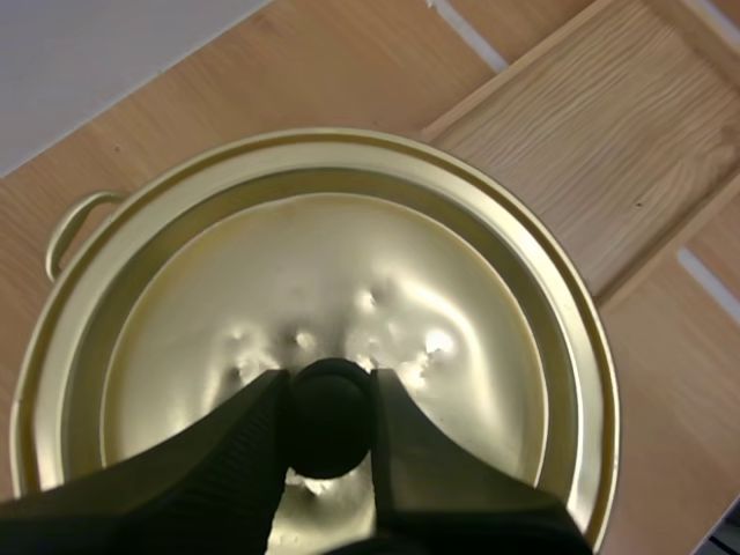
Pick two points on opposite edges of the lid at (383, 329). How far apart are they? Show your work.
Physical span ≈ 16.0 cm
Edges: (49, 299), (607, 350)
Apparent span = √((607 - 49)² + (350 - 299)²) = 560 px
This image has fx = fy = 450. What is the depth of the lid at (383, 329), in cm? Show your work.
Depth = focal length · physical span / apparent span = 450 · 16.0 / 560 = 12.9 cm
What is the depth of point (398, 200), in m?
0.143
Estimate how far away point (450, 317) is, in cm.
14.2
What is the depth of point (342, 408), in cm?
11.2
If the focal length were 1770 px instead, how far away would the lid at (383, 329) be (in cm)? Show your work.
Depth = focal length · physical span / apparent span = 1770 · 16.0 / 560 = 50.6 cm
